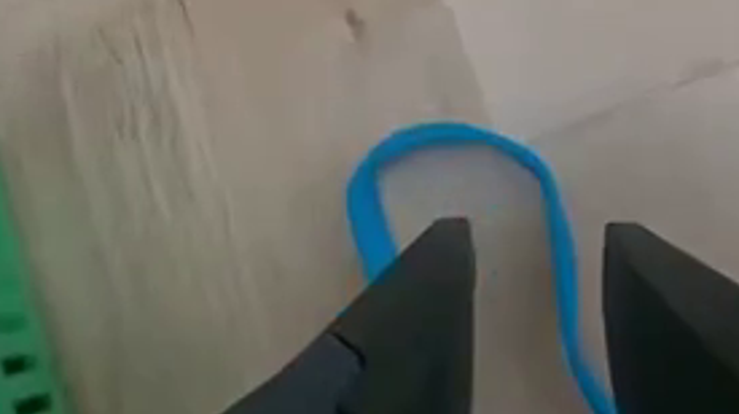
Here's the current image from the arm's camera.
The surface at (x=28, y=20) or the surface at (x=573, y=143), which one's closer?
The surface at (x=573, y=143)
What is the distance between the camera and the surface at (x=291, y=111)?
151 mm
What's farther from the viewpoint: the surface at (x=305, y=388) or the surface at (x=673, y=149)?
The surface at (x=673, y=149)
